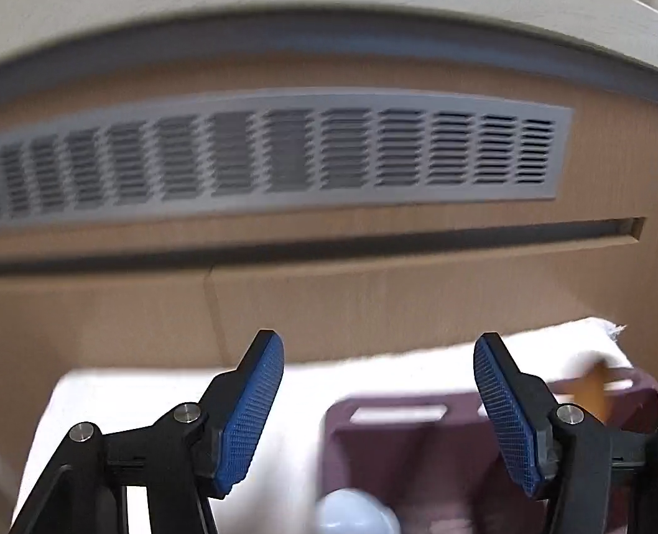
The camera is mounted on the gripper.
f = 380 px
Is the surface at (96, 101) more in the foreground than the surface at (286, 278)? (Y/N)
Y

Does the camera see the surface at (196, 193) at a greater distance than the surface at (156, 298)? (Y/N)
N

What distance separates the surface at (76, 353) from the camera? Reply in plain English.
The z-distance from the camera to the surface at (76, 353) is 0.31 m.

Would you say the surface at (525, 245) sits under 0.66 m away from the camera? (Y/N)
Y

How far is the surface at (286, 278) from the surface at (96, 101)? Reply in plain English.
Measured point to point, the surface at (286, 278) and the surface at (96, 101) are 0.19 m apart.

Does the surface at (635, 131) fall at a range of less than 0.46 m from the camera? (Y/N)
Y

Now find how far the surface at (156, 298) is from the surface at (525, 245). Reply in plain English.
A straight line from the surface at (525, 245) to the surface at (156, 298) would be 0.32 m long.

